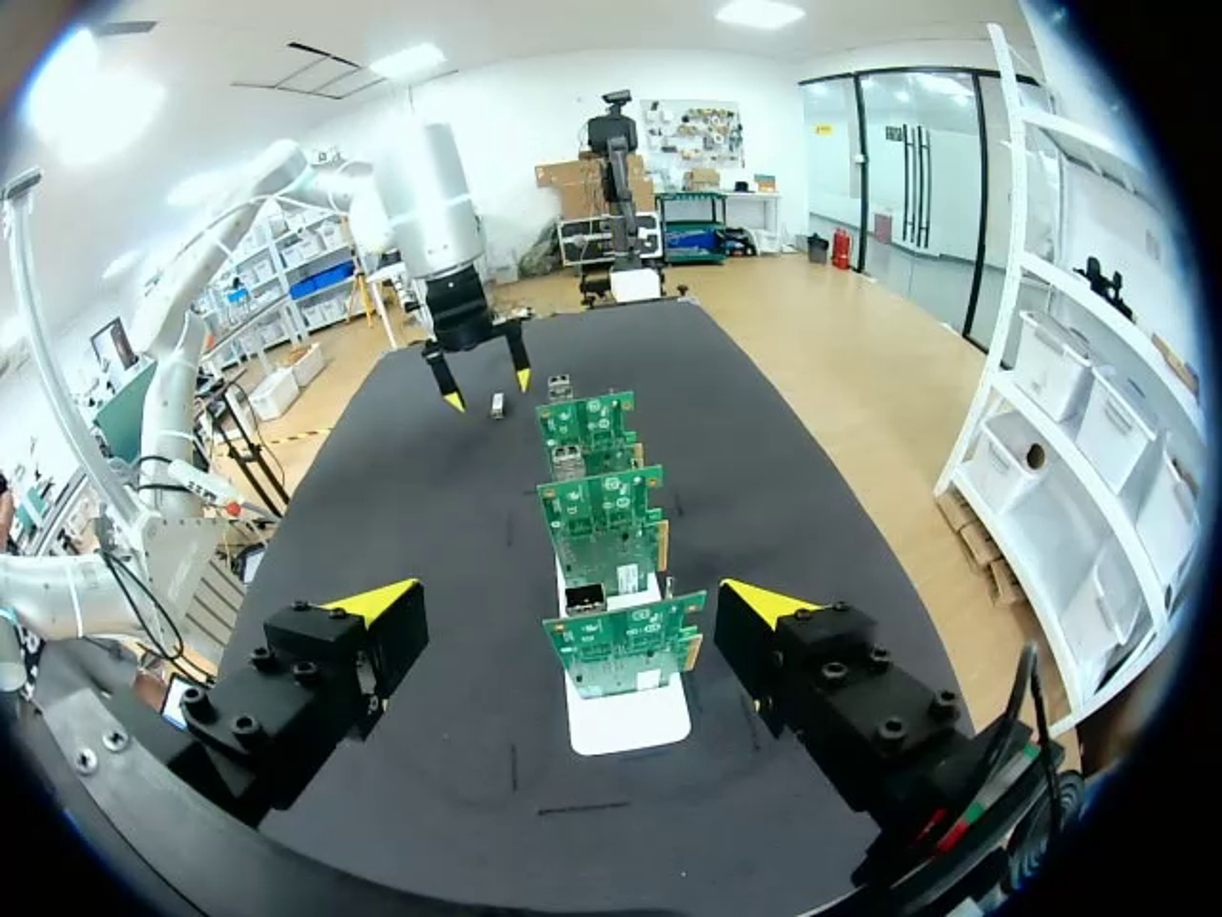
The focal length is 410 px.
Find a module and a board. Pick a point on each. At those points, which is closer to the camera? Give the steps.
Module: at (621, 650), depth ≈ 16.8 cm
Board: at (587, 425), depth ≈ 27.2 cm
Compare the depths: 16.8 < 27.2
Answer: module
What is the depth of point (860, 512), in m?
0.32
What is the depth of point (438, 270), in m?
0.39
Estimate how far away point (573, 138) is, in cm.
302.6
